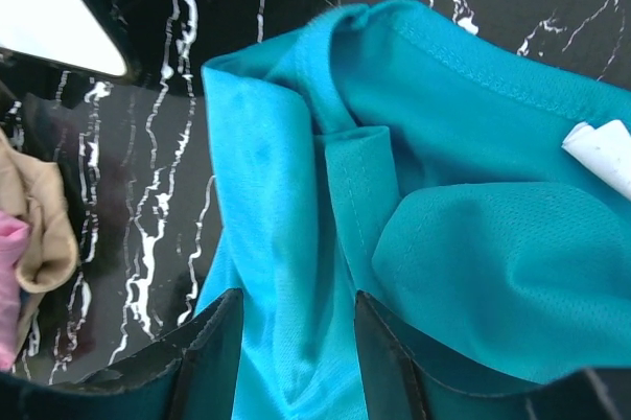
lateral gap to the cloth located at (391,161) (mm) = 34 right
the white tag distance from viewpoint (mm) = 122
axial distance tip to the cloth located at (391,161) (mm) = 37
